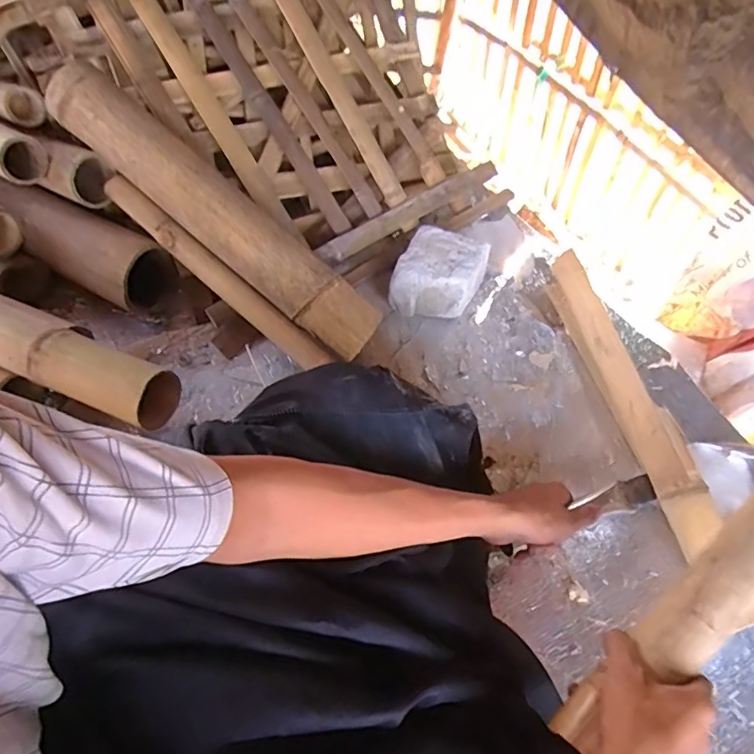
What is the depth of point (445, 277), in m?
0.789
